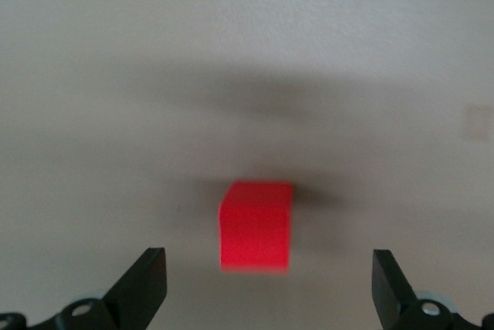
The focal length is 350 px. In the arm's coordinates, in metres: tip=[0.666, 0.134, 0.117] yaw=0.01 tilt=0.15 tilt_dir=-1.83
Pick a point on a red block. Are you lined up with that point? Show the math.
Red block: pixel (256, 207)
Spot straight below the gripper: (285, 166)
Offset right in the picture: about -0.017 m
Offset up in the picture: about -0.008 m
Picture right, in the arm's axes = (cos(yaw), sin(yaw)) = (cos(0.01), sin(0.01)) = (1.000, 0.010)
Picture up, in the arm's axes = (-sin(yaw), cos(yaw)) = (-0.010, 1.000)
Move = offset right * picture right + offset up * picture up = -0.017 * (1.000, 0.010) + (-0.008) * (-0.010, 1.000) = (-0.017, -0.008) m
Goal = tip + move = (0.666, 0.134) + (-0.017, -0.008) = (0.649, 0.126) m
Distance to move = sqrt((-0.017)^2 + (-0.008)^2) = 0.019 m
Lined up (within 0.02 m)? 0.019 < 0.02, so yes
